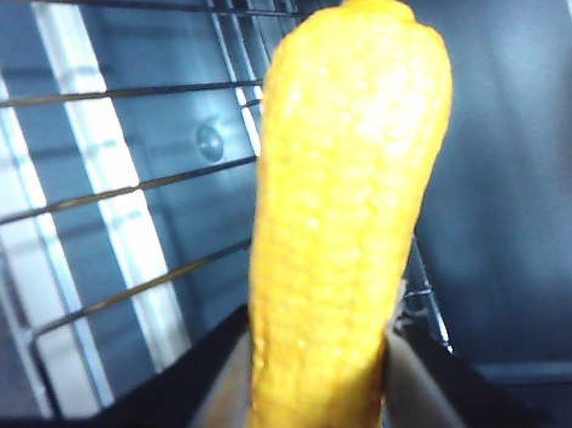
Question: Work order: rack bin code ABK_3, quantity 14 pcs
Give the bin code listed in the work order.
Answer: ABK_3

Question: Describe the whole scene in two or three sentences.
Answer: A bright yellow, corn-shaped object fills the middle of the view, close to the camera, with blurry dark shapes at the bottom edge. Behind it on the left is a metal wire rack or basket, and on the right is a smooth, dark bluish-grey surface.

Question: Can you see whether point [518, 36] or point [48, 404] is farther from the camera?
Answer: point [518, 36]

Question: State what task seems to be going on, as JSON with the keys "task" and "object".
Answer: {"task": "holding or moving an object near a wire rack", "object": "yellow corn"}

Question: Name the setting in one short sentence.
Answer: The scene is beside a metal wire rack, with a smooth bluish-grey surface behind it.

